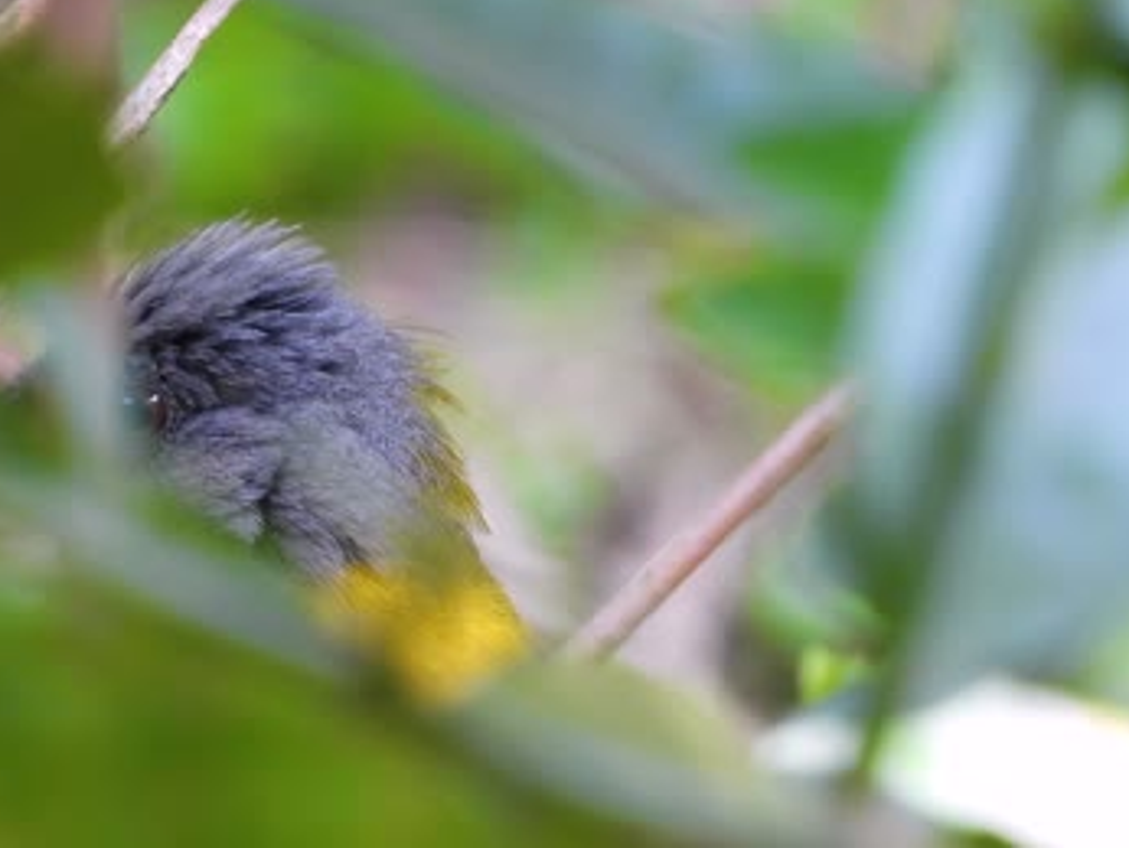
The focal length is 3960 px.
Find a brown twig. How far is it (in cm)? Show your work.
Location: (712, 526)
Opposite edges: (566, 653), (850, 393)
Size in the image = sqrt((850 - 566)^2 + (653 - 393)^2) = 385 px
True size ≈ 4.8 cm
Distance from the camera = focal length * true size / size in the image = 3960 * 4.8 / 385 = 49.4 cm
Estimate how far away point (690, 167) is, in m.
0.307
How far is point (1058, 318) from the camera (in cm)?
29.4
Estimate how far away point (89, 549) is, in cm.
29.7
